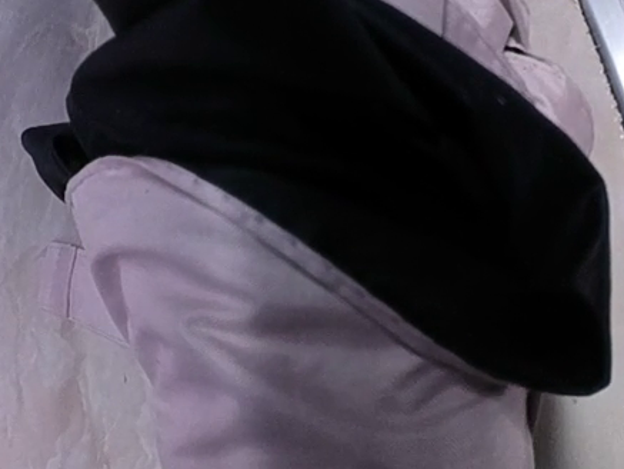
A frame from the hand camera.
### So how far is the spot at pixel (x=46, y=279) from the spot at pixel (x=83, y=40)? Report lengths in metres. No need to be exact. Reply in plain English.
The spot at pixel (x=46, y=279) and the spot at pixel (x=83, y=40) are 0.13m apart.

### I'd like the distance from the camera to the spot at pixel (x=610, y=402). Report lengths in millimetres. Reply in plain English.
In this image, the depth of the spot at pixel (x=610, y=402) is roughly 84mm.

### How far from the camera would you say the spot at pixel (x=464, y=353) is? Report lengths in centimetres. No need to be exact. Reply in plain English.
From the lens, the spot at pixel (x=464, y=353) is about 6cm away.

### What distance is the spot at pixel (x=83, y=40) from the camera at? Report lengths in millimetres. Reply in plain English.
The camera is separated from the spot at pixel (x=83, y=40) by 248mm.

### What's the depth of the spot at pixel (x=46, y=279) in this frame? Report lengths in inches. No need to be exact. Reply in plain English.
Relative to the camera, the spot at pixel (x=46, y=279) sits at a depth of 8in.

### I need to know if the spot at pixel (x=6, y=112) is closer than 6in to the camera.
no

